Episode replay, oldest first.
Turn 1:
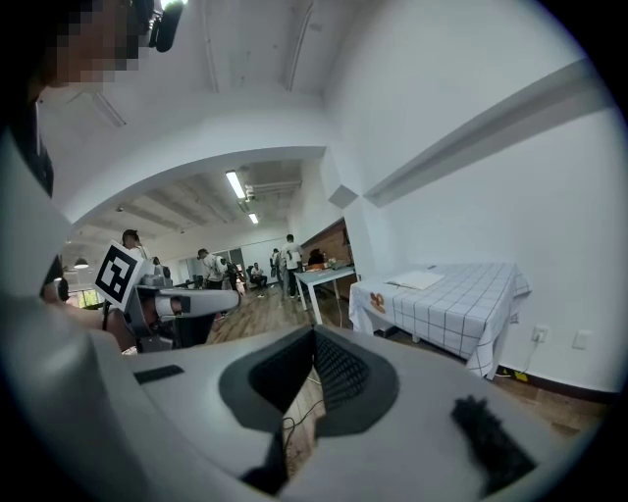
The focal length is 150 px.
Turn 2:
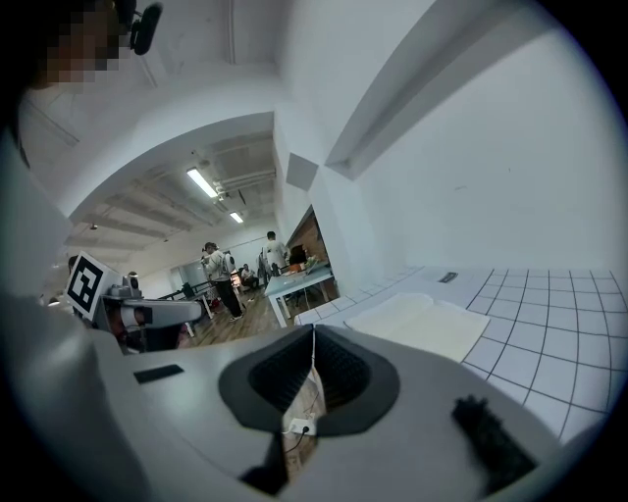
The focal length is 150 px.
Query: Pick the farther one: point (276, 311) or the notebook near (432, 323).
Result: Checking point (276, 311) against the notebook near (432, 323), the farther from the camera turns out to be point (276, 311).
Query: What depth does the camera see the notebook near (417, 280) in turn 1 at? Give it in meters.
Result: The notebook near (417, 280) in turn 1 lies at roughly 0.69 metres from the camera.
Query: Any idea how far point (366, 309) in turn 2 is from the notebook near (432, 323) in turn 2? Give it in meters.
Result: Measured in 3D, the distance from point (366, 309) in turn 2 to the notebook near (432, 323) in turn 2 is 0.21 metres.
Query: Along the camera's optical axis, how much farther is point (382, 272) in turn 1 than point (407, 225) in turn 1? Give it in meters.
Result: Compared with point (407, 225) in turn 1, point (382, 272) in turn 1 is farther from the lens by 0.24 metres.
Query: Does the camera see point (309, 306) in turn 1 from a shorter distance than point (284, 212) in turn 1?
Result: Yes.
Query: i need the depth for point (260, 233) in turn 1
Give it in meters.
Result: Point (260, 233) in turn 1 has a depth from the camera of 5.90 metres.
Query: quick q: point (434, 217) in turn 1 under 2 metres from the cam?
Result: Yes.
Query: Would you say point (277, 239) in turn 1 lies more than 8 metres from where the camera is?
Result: No.
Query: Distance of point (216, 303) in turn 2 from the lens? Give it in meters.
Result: Measured from the camera, point (216, 303) in turn 2 is 4.09 metres away.
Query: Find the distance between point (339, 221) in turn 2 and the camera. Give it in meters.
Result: The depth of point (339, 221) in turn 2 is 0.88 metres.
